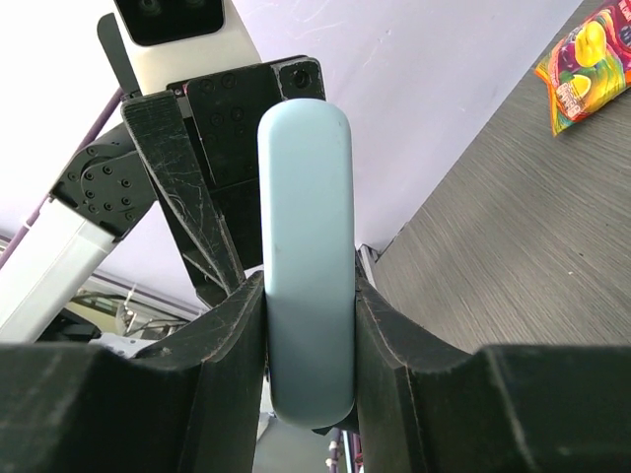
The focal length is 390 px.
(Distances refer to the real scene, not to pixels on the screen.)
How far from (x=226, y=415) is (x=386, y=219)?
621 millimetres

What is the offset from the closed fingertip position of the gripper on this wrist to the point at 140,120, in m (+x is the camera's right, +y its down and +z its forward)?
(-0.067, -0.063, 0.002)

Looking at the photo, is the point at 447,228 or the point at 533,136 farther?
the point at 447,228

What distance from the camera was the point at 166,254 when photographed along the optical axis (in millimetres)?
698

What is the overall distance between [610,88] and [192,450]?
0.430m

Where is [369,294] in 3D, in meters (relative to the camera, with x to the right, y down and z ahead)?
(0.016, 0.018, 0.119)

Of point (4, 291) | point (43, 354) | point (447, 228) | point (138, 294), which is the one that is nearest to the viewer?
point (43, 354)

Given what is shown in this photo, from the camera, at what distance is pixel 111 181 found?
254mm

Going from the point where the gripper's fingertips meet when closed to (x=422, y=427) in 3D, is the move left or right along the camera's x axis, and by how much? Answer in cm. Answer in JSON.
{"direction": "right", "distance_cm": 1.9}

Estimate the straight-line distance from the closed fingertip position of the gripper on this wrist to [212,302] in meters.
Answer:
0.082

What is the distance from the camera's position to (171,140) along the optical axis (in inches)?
6.07

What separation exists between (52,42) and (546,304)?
0.664 metres

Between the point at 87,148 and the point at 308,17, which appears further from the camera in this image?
the point at 308,17

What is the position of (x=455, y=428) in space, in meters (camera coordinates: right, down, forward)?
(0.018, 0.024, 0.048)

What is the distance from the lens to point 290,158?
108 millimetres

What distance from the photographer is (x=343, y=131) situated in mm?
108

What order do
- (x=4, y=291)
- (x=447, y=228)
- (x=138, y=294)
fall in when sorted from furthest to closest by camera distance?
(x=138, y=294), (x=447, y=228), (x=4, y=291)

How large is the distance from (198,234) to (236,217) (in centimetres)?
2.1

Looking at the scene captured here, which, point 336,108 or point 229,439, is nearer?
point 229,439

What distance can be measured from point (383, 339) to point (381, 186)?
57.7 cm

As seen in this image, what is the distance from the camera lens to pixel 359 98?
1.859 feet

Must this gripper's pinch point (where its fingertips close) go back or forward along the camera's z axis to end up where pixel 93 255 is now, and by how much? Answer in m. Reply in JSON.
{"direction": "forward", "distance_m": 0.141}

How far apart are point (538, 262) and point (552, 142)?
0.453ft

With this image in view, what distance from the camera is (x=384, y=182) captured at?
64.1 centimetres

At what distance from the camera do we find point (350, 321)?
0.389 ft

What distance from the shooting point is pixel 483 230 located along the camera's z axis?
43.9 centimetres

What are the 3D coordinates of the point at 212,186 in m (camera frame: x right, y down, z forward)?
(-0.045, -0.021, 0.167)
